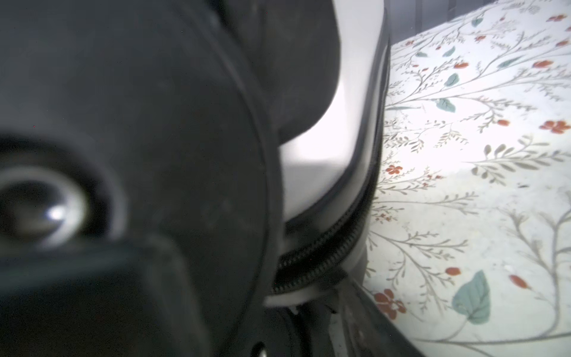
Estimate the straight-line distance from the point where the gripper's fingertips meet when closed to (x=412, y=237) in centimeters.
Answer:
13.7

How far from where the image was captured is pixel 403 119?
262 millimetres

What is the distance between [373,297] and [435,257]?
54mm

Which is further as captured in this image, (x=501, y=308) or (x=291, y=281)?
(x=501, y=308)

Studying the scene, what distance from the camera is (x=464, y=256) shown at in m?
0.144

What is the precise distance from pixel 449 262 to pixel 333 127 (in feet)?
0.499

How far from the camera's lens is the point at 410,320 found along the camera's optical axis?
0.134 m

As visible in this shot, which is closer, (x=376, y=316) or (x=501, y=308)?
(x=376, y=316)

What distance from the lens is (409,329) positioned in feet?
0.433

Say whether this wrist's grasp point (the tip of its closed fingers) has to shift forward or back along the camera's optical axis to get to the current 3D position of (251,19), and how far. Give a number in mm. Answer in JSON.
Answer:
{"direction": "back", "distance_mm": 48}

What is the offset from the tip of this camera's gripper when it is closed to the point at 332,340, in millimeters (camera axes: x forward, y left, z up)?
(51, -43, -63)

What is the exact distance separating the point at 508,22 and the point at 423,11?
15.6 cm

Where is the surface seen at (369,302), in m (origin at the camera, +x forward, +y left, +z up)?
(0.069, -0.033, -0.042)

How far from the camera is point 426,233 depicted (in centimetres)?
16.4

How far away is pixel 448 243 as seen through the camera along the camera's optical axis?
153 millimetres

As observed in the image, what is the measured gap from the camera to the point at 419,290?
143 millimetres

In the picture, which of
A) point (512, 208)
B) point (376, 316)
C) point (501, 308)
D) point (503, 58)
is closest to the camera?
point (376, 316)

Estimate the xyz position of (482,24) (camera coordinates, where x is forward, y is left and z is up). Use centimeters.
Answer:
(32.4, -33.7, 22.5)

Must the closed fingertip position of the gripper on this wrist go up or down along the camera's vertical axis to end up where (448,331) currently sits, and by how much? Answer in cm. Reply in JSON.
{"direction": "down", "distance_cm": 4.1}

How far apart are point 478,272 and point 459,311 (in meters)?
0.029

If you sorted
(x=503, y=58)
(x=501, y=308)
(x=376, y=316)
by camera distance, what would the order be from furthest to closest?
(x=503, y=58)
(x=501, y=308)
(x=376, y=316)

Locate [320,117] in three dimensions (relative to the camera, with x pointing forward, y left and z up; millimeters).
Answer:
(64, -14, 17)

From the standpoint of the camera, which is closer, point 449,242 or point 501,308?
point 501,308

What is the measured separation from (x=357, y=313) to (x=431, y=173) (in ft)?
0.609

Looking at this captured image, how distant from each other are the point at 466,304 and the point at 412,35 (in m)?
0.508

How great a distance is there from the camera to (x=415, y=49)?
1.205ft

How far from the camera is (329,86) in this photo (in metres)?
0.063
